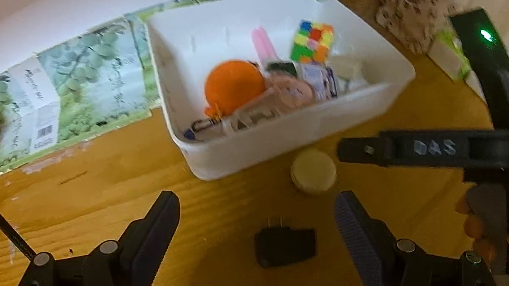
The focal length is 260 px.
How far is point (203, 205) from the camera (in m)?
0.261
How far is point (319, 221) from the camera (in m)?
0.257
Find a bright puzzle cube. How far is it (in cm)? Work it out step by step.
Position in the image: (312, 42)
Endpoints: (293, 39), (331, 47)
Size in the image = sqrt((331 - 293)^2 + (47 - 39)^2) = 39 px
Real size: about 5.7 cm
Distance = focal length * real size / size in the image = 260 * 5.7 / 39 = 38.0 cm
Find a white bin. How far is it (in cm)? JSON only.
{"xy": [192, 38], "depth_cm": 38.3}
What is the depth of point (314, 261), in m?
0.231
